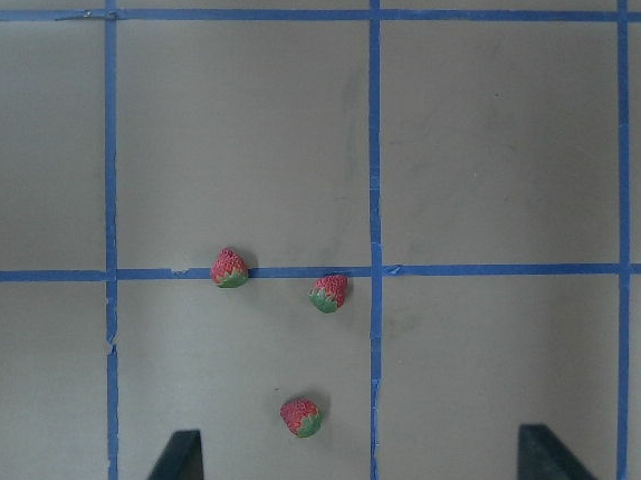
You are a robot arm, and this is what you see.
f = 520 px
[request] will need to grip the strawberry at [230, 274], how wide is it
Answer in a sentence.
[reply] From the image, the width of the strawberry at [230, 274] is estimated at 0.032 m.
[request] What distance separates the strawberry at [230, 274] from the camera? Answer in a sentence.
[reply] The estimated depth of the strawberry at [230, 274] from the camera is 0.449 m.
